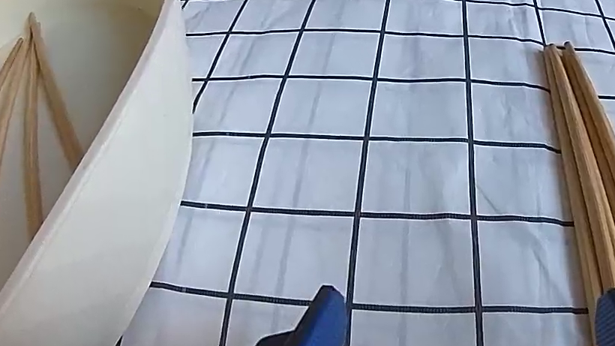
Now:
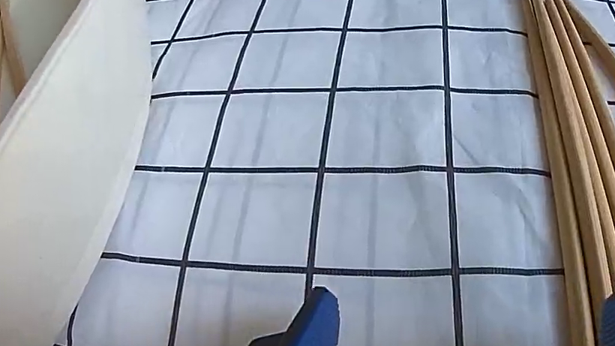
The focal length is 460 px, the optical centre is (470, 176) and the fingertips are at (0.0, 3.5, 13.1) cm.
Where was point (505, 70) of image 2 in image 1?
[523, 124]
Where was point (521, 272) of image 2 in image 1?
[535, 310]
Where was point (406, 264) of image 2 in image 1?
[434, 302]
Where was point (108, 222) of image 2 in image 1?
[158, 253]
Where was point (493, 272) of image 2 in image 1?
[511, 310]
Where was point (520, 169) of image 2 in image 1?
[536, 217]
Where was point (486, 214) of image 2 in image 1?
[505, 258]
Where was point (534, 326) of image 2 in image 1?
out of view
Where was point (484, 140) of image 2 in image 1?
[504, 191]
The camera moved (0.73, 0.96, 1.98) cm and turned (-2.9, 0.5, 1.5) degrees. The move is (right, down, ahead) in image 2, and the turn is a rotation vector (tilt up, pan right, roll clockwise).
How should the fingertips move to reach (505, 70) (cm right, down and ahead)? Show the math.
In image 1: (523, 124)
Lens distortion: too large to triangulate
Depth by eye: about 19.5 cm
Right of the camera = (x - centre x) * depth / focal length = (505 - 470) * 19.5 / 460 = 1.5 cm
Down from the camera = (y - centre y) * depth / focal length = (70 - 176) * 19.5 / 460 = -4.5 cm
Offset = (right, down, depth) - fingertips = (1.5, -4.5, 19.5) - (0.0, 3.5, 13.1) = (1.5, -8.0, 6.4) cm
If I closed now, would that point be between the fingertips? no
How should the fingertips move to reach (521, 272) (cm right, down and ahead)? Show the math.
In image 1: (535, 310)
Lens distortion: too large to triangulate
Depth by eye: about 14.7 cm
Right of the camera = (x - centre x) * depth / focal length = (521 - 470) * 14.7 / 460 = 1.6 cm
Down from the camera = (y - centre y) * depth / focal length = (272 - 176) * 14.7 / 460 = 3.1 cm
Offset = (right, down, depth) - fingertips = (1.6, 3.1, 14.7) - (0.0, 3.5, 13.1) = (1.6, -0.4, 1.6) cm
If I closed now, would that point be between the fingertips? no
